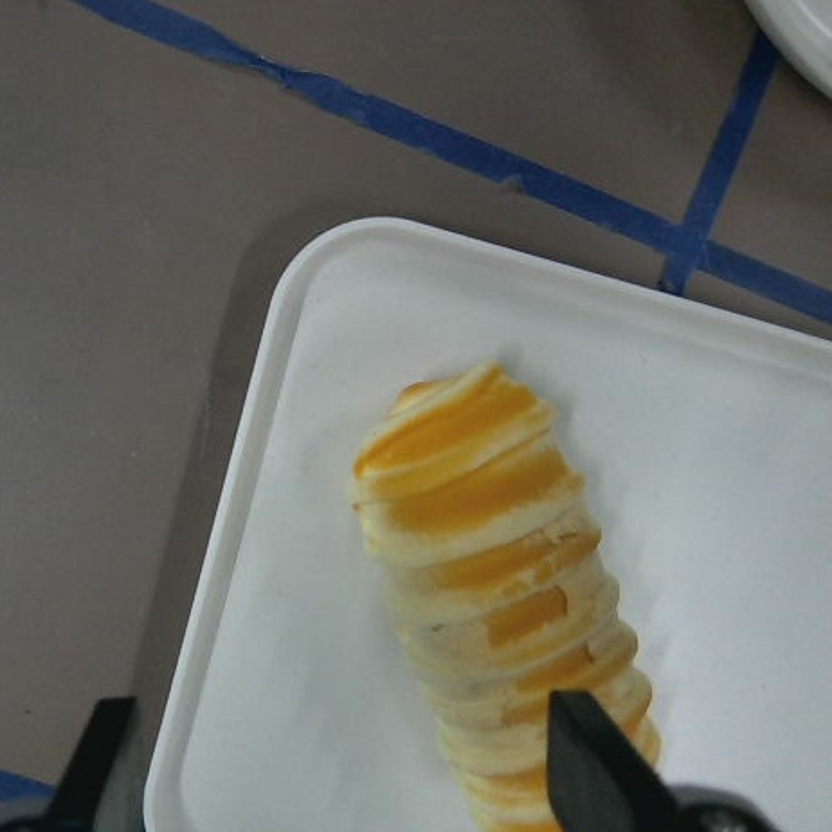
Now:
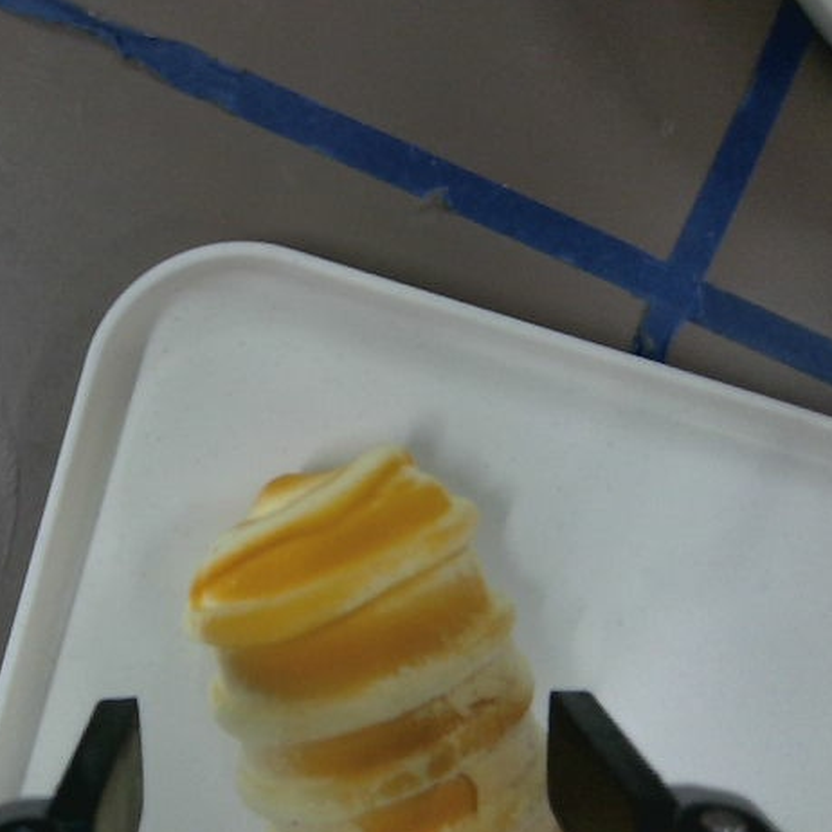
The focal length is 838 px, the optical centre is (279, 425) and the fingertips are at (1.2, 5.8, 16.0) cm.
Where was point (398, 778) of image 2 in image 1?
[514, 585]
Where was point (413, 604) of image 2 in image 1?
[517, 465]
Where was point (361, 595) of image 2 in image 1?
[483, 457]
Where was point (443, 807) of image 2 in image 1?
[544, 610]
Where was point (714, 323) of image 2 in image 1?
[716, 270]
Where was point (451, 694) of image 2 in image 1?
[546, 528]
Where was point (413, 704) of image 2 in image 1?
[521, 533]
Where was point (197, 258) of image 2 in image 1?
[344, 231]
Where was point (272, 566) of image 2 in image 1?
[418, 440]
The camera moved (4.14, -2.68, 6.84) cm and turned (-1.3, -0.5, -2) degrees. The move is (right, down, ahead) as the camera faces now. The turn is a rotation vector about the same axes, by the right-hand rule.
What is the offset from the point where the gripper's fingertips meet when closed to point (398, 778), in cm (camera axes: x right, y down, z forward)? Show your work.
In image 1: (514, 585)
Lens distortion: small
With the camera's turn undone = (514, 585) rotated by (1.3, 0.5, 2) degrees = (516, 574)
Shift in y = 574 - 778 = -204 px
Pixels from centre = 574 - 425 = 149 px
Depth = (focal length · move down - pixels from centre · move ahead) / shift = (838 · (-2.68) - 149 · 6.84) / (-204) = (-2245.84 - 1019.16) / (-204) = -3265 / (-204) = 16.0 cm
Right of the camera = (x - centre x) · depth / focal length = (398 - 279) · 16.0 / 838 = 2.3 cm
Down from the camera = (y - centre y) · depth / focal length = (778 - 425) · 16.0 / 838 = 6.7 cm
From the fingertips = (right, down, depth) - fingertips = (2.3, 6.7, 16.0) - (1.2, 5.8, 16.0) = (1.1, 0.9, 0.0) cm
Between the fingers? maybe
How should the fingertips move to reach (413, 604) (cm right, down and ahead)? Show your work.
In image 1: (517, 465)
Lens distortion: small
With the camera's turn undone = (517, 465) rotated by (1.3, 0.5, 2) degrees = (523, 454)
Shift in y = 454 - 604 = -150 px
Pixels from centre = 454 - 425 = 29 px
Depth = (focal length · move down - pixels from centre · move ahead) / shift = (838 · (-2.68) - 29 · 6.84) / (-150) = (-2245.84 - 198.36) / (-150) = -2444.2 / (-150) = 16.3 cm
Right of the camera = (x - centre x) · depth / focal length = (413 - 279) · 16.3 / 838 = 2.6 cm
Down from the camera = (y - centre y) · depth / focal length = (604 - 425) · 16.3 / 838 = 3.5 cm
From the fingertips = (right, down, depth) - fingertips = (2.6, 3.5, 16.3) - (1.2, 5.8, 16.0) = (1.4, -2.3, 0.3) cm
Between the fingers? no
